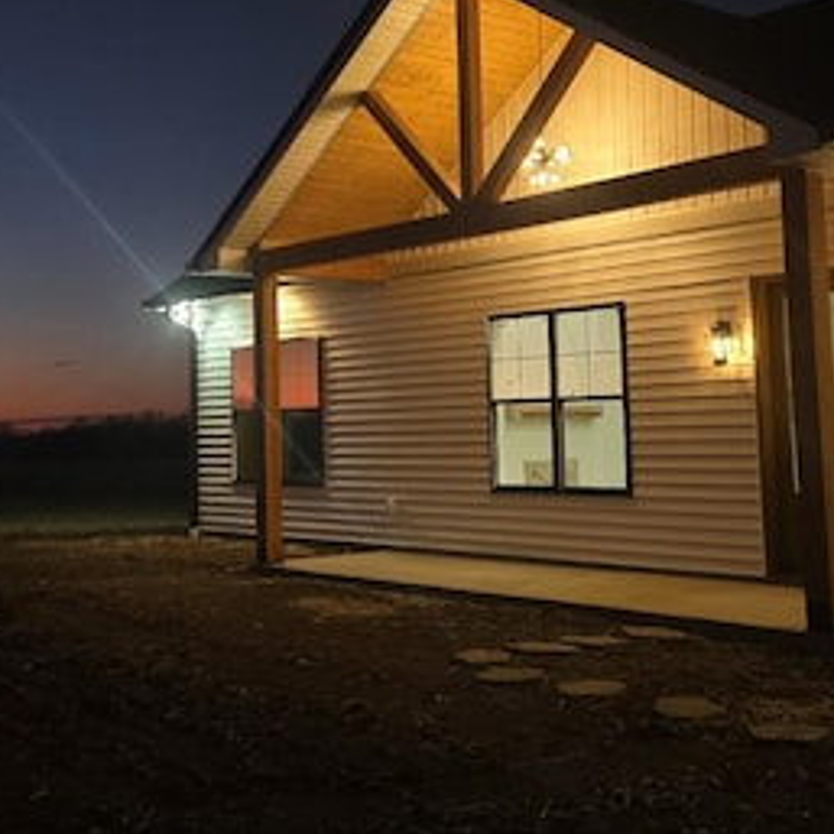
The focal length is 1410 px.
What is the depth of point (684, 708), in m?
7.176
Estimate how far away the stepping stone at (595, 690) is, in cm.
773.4
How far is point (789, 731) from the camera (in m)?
6.637
